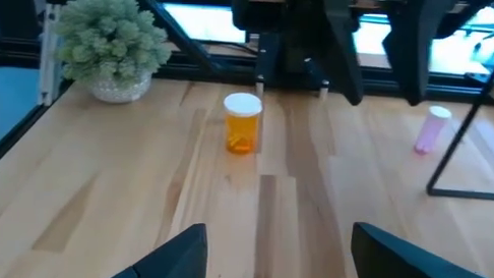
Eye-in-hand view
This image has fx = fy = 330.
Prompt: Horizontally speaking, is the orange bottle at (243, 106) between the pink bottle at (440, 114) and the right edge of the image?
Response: no

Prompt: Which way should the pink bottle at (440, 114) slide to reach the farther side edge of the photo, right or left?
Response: left

